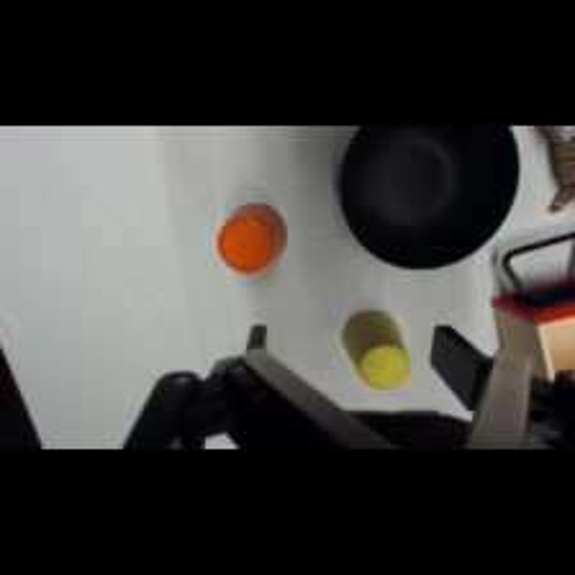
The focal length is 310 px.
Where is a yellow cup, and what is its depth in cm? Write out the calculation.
Location: (373, 342)
Edge pixels: (364, 313), (389, 388)
Size in pixels = √((389 - 364)² + (388 - 313)²) = 79 px
True size ≈ 9.7 cm
Depth = focal length · true size / size in pixels = 310 · 9.7 / 79 = 38.1 cm
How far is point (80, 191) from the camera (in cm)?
39.0
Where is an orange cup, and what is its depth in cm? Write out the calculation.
Location: (255, 237)
Edge pixels: (239, 212), (266, 265)
Size in pixels = √((266 - 239)² + (265 - 212)²) = 59 px
True size ≈ 5.9 cm
Depth = focal length · true size / size in pixels = 310 · 5.9 / 59 = 31.0 cm
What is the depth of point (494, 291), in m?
0.403
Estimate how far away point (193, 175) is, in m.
0.378
